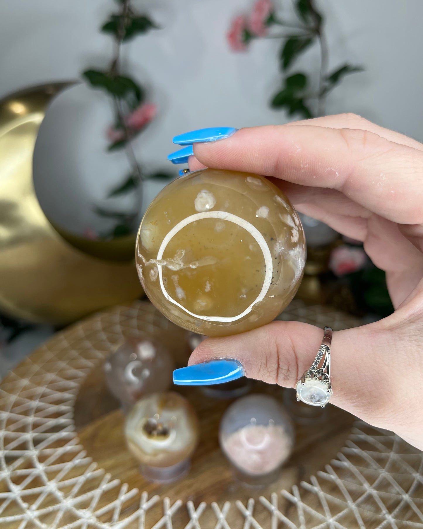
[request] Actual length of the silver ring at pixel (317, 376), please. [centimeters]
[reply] 2.6
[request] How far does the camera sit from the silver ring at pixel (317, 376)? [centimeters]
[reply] 18.5
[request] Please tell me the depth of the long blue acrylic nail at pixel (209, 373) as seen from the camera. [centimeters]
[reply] 18.9
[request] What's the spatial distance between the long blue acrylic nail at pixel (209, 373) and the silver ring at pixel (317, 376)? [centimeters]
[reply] 3.5
